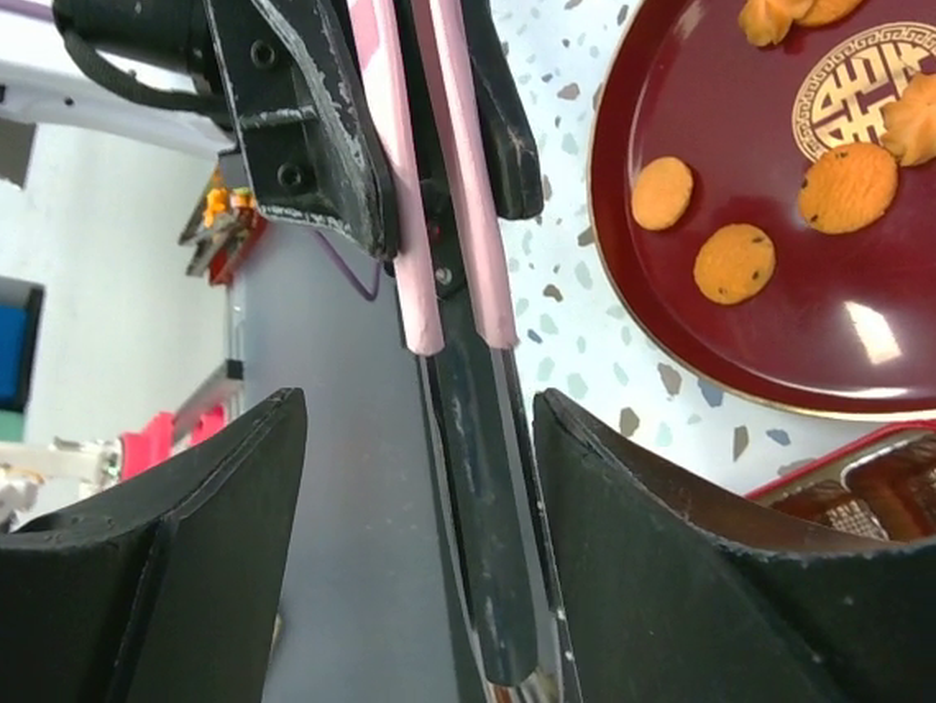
[request] One statement says the gold emblem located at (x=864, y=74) is right of the image centre; another says it is left. Which should be accepted, the second or the first?
A. the second
B. the first
[reply] B
[request] If someone viewed this photo upside down, would the round cookie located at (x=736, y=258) look higher than the gold emblem to them?
A. no
B. yes
[reply] B
